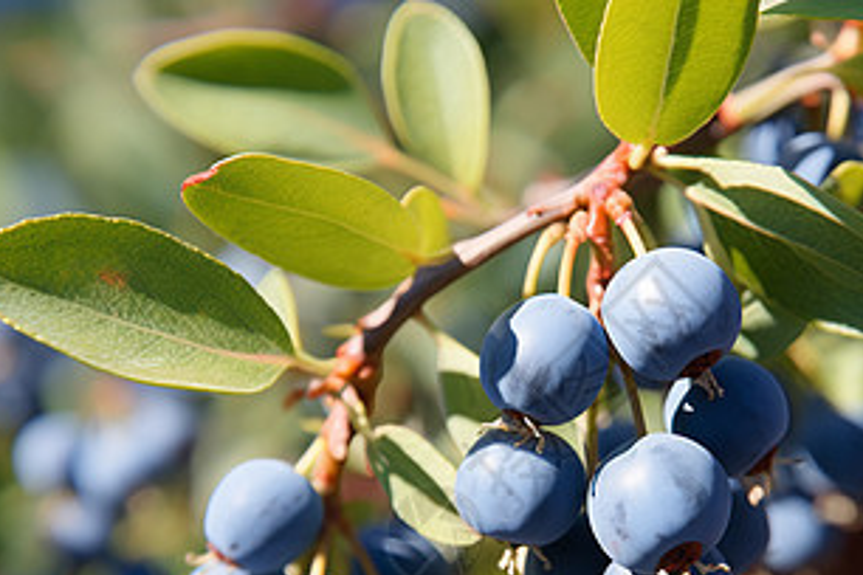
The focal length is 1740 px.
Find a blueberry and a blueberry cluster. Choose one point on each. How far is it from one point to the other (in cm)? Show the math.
Blueberry: at (672, 314), depth ≈ 15.6 cm
Blueberry cluster: at (635, 486), depth ≈ 15.6 cm
Offset in the image plane ≈ 1.6 cm
Depth offset = 15.6 − 15.6 = 0.0 cm
Total distance = √(offset in the image plane² + depth offset²) = √(1.6² + 0.0²) = 1.6 cm
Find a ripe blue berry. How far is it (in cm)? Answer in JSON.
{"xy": [658, 503], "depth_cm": 15.4}
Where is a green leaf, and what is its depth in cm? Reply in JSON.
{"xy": [128, 303], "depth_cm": 16.9}
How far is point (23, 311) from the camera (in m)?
0.16
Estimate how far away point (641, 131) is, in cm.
17.0
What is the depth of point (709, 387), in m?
0.16
